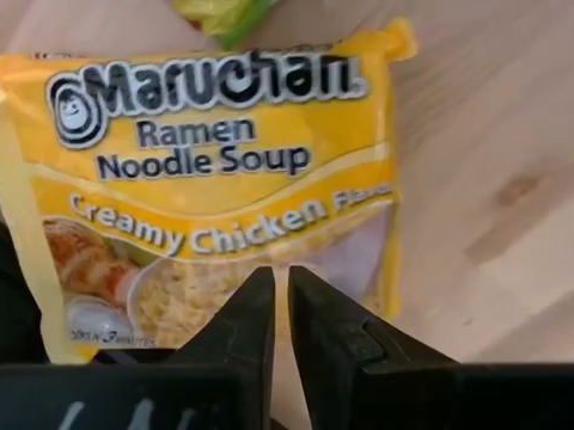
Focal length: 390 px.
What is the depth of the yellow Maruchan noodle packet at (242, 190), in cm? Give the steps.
Physical size ≈ 12.9 cm
Edges: (3, 212), (396, 177)
Size in pixels = √((396 - 3)² + (212 - 177)²) = 395 px
Depth = focal length · physical size / size in pixels = 390 · 12.9 / 395 = 12.7 cm
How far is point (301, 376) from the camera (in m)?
0.090
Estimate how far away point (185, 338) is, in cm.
14.0
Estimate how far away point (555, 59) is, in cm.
12.7
